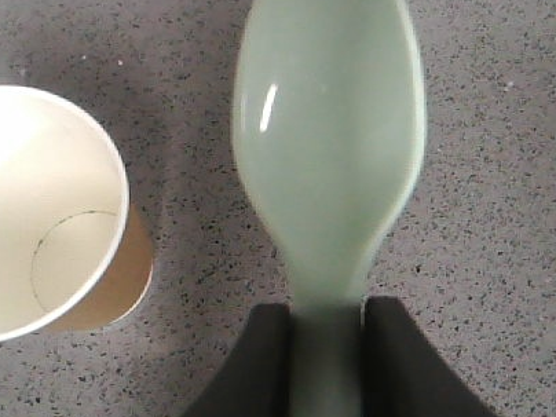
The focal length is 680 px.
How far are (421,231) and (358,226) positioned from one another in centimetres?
24.5

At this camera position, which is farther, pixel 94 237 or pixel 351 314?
pixel 94 237

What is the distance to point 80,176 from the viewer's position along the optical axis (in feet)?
1.036

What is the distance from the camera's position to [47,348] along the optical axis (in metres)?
0.348

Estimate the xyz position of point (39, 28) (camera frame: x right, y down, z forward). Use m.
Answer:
(-0.135, -0.103, 0.395)

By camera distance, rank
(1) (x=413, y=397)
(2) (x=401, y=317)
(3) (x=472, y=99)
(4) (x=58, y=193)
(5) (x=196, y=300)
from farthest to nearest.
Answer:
(3) (x=472, y=99), (5) (x=196, y=300), (4) (x=58, y=193), (2) (x=401, y=317), (1) (x=413, y=397)

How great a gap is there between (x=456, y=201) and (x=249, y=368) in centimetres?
28.8

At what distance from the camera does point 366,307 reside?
11.4 centimetres

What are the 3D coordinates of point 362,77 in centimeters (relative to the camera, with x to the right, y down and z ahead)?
(1.5, -2.3, 12.0)

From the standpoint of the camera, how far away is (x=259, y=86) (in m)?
0.124

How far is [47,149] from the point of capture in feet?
0.934

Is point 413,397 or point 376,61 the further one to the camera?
point 376,61

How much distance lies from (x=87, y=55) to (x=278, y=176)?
0.298 m

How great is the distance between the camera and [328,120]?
12.1cm

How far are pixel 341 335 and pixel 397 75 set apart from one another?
0.047m

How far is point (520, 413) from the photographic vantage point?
1.091ft

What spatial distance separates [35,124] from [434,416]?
22.2 centimetres

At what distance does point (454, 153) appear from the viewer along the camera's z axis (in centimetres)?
37.1

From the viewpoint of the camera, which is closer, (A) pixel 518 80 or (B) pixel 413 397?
(B) pixel 413 397

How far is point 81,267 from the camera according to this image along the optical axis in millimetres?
356

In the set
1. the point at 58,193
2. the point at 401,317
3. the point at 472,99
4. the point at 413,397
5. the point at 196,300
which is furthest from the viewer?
the point at 472,99

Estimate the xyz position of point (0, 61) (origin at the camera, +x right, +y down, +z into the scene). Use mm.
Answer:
(-154, -83, 390)

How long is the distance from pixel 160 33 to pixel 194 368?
188 mm
